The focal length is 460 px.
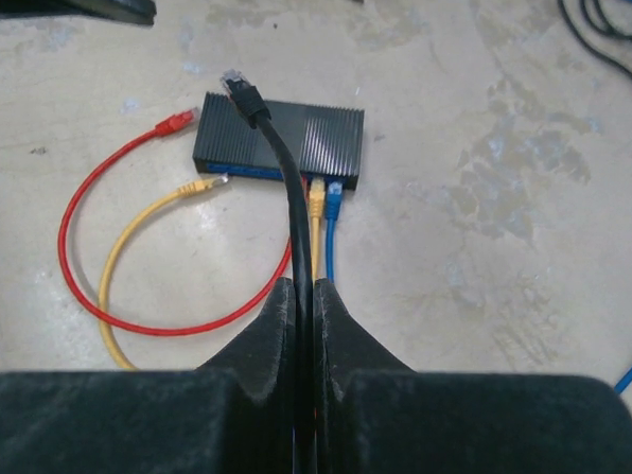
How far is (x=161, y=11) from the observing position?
1.508 feet

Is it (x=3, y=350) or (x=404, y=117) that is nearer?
(x=3, y=350)

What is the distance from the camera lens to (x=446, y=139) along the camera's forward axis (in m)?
0.43

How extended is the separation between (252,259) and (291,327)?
28.4cm

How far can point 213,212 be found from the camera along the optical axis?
0.39m

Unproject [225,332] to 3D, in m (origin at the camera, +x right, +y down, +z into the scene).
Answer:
(-0.072, 0.075, 0.362)

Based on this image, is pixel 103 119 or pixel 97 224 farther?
pixel 103 119

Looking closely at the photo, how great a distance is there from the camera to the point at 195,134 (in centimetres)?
41.7

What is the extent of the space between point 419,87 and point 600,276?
0.767ft

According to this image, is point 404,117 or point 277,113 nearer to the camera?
point 277,113

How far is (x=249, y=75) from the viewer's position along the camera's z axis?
440 millimetres

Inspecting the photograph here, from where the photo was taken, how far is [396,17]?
0.47m

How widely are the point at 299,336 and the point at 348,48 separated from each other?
418 millimetres

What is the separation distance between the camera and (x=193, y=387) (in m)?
0.03

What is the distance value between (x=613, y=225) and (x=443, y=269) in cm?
16.3

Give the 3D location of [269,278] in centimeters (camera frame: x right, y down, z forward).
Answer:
(-3.8, 3.4, 37.8)

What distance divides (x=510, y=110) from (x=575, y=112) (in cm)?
6.4

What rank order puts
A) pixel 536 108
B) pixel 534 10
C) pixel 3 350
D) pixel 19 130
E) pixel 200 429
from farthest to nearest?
pixel 534 10 → pixel 536 108 → pixel 19 130 → pixel 3 350 → pixel 200 429

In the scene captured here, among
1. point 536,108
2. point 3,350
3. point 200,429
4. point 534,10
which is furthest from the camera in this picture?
point 534,10

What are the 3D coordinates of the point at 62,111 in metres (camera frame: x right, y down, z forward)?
(-0.234, -0.115, 0.418)

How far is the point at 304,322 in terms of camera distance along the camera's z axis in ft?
0.34

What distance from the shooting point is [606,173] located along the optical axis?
42.4cm

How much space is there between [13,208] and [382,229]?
316mm
